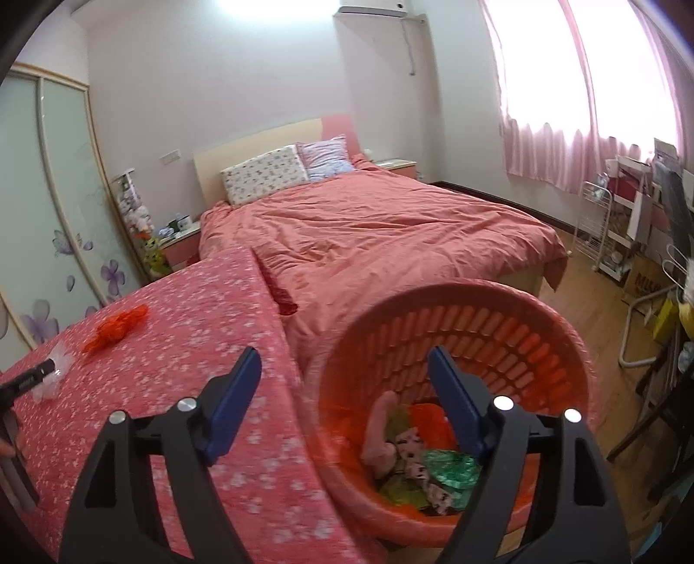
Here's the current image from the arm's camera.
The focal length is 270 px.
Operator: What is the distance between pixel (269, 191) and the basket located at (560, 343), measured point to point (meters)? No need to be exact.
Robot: I get 2.12 meters.
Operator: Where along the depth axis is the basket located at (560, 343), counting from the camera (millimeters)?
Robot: I'd say 207 millimeters.
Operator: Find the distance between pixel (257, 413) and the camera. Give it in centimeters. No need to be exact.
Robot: Pixel (257, 413) sits about 19 centimeters away.
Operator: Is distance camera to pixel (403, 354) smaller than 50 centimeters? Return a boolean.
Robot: true
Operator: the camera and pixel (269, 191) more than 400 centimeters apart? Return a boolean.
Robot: false
